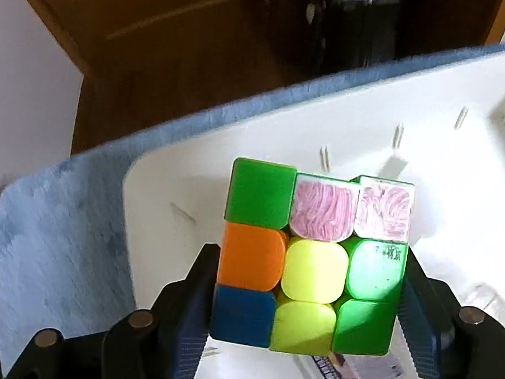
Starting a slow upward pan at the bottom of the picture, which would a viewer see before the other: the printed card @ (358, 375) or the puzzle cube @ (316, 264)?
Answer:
the printed card
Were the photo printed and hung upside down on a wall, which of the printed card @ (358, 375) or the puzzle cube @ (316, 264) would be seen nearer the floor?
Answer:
the puzzle cube
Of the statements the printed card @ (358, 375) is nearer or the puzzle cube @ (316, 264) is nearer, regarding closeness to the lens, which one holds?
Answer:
the puzzle cube is nearer
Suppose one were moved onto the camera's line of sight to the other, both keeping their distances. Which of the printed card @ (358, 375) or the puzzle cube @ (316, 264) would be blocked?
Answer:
the printed card
